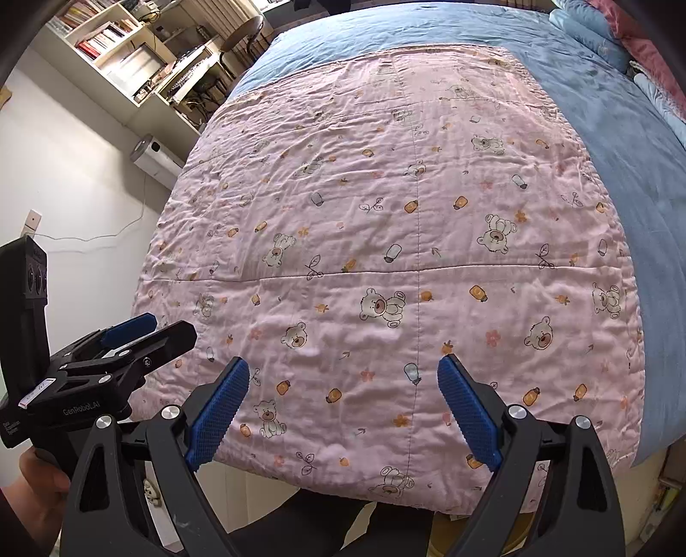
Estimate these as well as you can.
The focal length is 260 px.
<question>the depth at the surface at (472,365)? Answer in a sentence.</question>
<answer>The z-distance from the camera to the surface at (472,365) is 26.1 centimetres.</answer>
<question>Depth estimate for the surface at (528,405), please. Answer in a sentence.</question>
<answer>In camera coordinates, the surface at (528,405) has a depth of 22.1 centimetres.</answer>
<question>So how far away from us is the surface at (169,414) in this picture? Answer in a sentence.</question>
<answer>The image puts the surface at (169,414) at a depth of 7.1 centimetres.</answer>
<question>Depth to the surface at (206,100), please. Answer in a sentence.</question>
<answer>The surface at (206,100) sits 148.3 centimetres from the camera.</answer>
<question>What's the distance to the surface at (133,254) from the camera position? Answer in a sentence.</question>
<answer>From where the picture was taken, the surface at (133,254) is about 119.4 centimetres away.</answer>
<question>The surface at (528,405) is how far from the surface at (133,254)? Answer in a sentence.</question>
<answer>The surface at (133,254) and the surface at (528,405) sit about 176.8 centimetres from each other.</answer>
